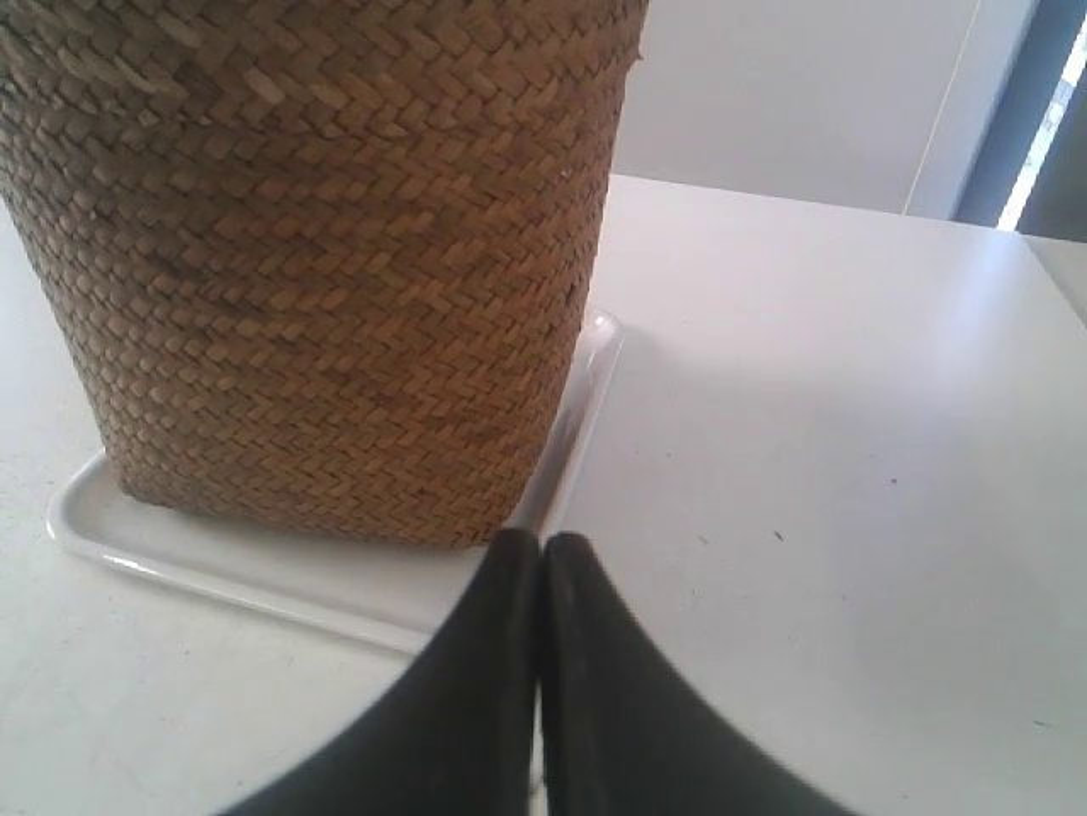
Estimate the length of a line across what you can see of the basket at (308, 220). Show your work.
Actual size ≈ 18.3 cm
Edges: (38, 272), (590, 272)
Apparent size = 590 - 38 = 552 px
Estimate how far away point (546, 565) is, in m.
0.106
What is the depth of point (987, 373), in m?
0.469
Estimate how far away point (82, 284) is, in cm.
26.1
